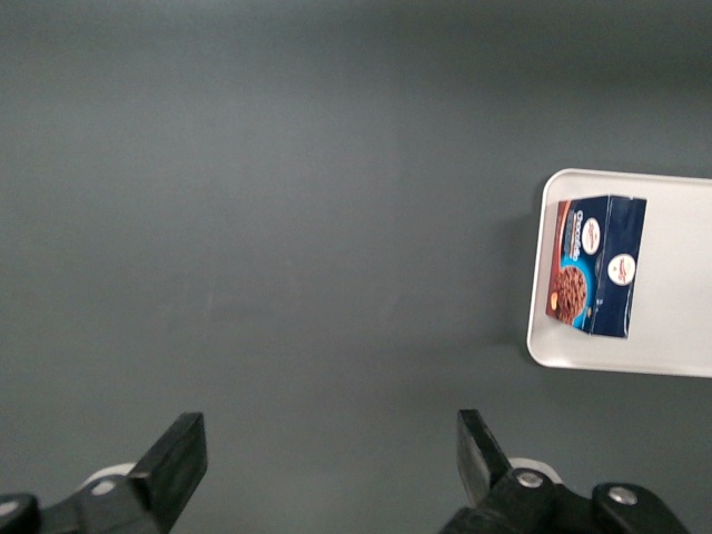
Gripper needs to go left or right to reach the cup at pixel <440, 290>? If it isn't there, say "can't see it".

can't see it

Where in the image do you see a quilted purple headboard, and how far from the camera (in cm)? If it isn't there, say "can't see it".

can't see it

What lateral correction lines the TCP up with the cookie box at pixel <600, 282>, in cm? No need to be exact. Digits only. Count right as positive. If it isn't there, say "can't see it".

+27

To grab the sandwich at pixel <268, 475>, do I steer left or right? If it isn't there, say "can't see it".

can't see it

